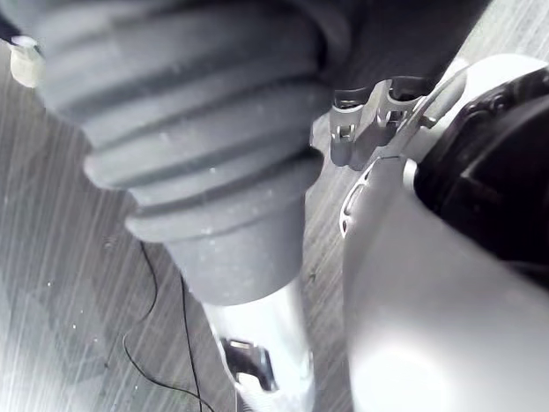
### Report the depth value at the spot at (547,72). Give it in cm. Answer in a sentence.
The spot at (547,72) sits 12.1 cm from the camera.

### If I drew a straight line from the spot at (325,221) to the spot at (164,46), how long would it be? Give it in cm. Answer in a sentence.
The real-world distance between the spot at (325,221) and the spot at (164,46) is approximately 60.3 cm.

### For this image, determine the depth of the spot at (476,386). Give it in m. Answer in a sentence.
The camera sees the spot at (476,386) at a depth of 0.076 m.

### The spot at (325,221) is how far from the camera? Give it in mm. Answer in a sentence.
Seen from the camera, the spot at (325,221) lies at a depth of 631 mm.

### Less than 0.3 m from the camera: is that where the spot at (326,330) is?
no

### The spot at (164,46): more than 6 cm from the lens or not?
no

